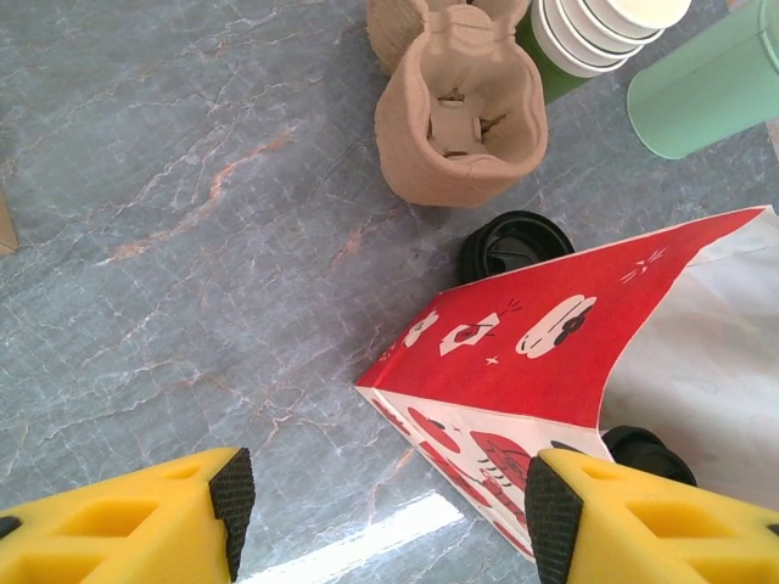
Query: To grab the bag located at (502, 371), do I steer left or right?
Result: right
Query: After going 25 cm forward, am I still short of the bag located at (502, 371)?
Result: nope
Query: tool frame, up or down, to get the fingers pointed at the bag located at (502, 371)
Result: down
